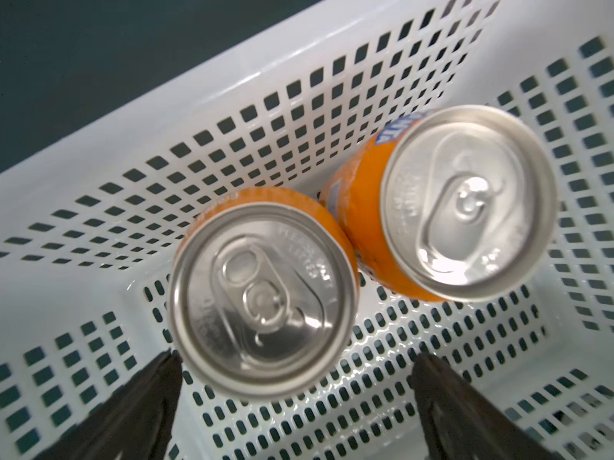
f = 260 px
Question: Find the depth of the Fanta can located at (467, 194).
(1) 0.074 metres
(2) 0.046 metres
Answer: (1) 0.074 metres

Question: How far from the camera would you say the orange can located at (263, 298) is?
(1) 0.071 metres
(2) 0.138 metres
Answer: (1) 0.071 metres

Question: In terms of distance to the camera, which is greater: the basket located at (292, 79) or point (138, 255)?
(1) point (138, 255)
(2) the basket located at (292, 79)
Answer: (1) point (138, 255)

Question: I want to know how far the orange can located at (263, 298) is from the basket located at (292, 79).
(1) 0.157 metres
(2) 0.035 metres
(3) 0.074 metres
Answer: (3) 0.074 metres

Question: From the camera's point of view, which is nearer: point (516, 306) or point (322, 322)?
(1) point (516, 306)
(2) point (322, 322)
Answer: (2) point (322, 322)

Question: How far into the scene is point (339, 408), counting from the camera?
(1) 0.416 metres
(2) 0.191 metres
Answer: (2) 0.191 metres

Question: Let me check the distance from point (69, 74) to the Fanta can located at (467, 194).
(1) 0.258 metres
(2) 0.820 metres
(3) 0.460 metres
Answer: (1) 0.258 metres

Question: How do point (314, 75) and point (370, 182) compare, which is closer to the camera?
(1) point (370, 182)
(2) point (314, 75)
Answer: (1) point (370, 182)

